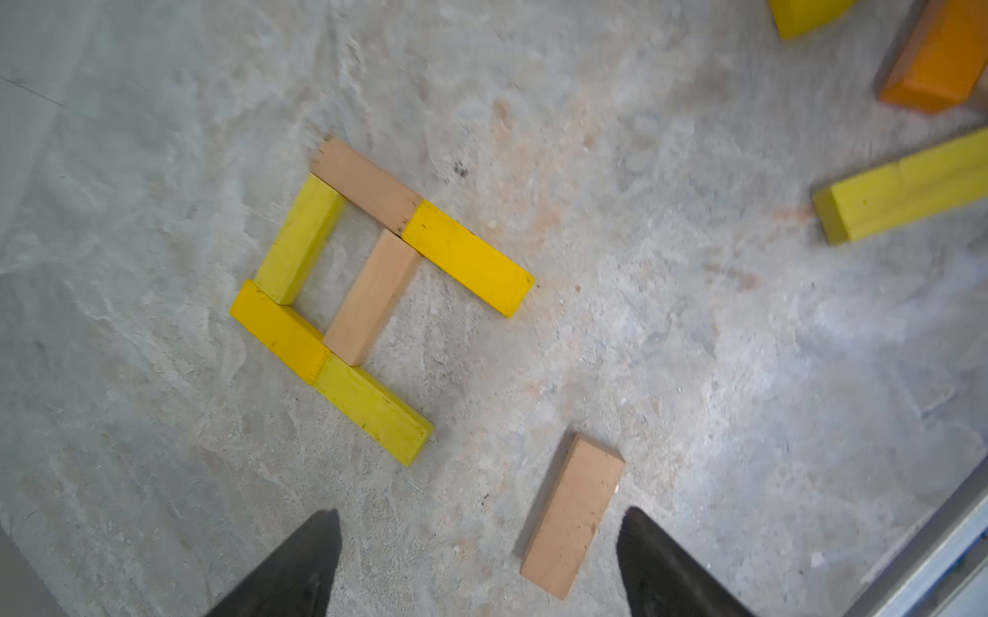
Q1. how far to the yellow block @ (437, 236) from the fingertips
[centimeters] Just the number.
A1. 16.5

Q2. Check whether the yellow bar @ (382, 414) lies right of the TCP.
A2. no

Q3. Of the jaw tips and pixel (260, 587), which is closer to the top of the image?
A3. the jaw tips

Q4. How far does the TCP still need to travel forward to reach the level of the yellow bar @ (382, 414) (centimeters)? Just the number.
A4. 11.6

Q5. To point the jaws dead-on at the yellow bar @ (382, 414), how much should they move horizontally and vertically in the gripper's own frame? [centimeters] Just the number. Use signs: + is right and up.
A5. [-6.5, -6.6]

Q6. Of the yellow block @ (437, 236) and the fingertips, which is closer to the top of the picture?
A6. the yellow block @ (437, 236)

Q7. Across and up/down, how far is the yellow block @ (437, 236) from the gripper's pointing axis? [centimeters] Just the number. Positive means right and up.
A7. [-2.8, 3.4]

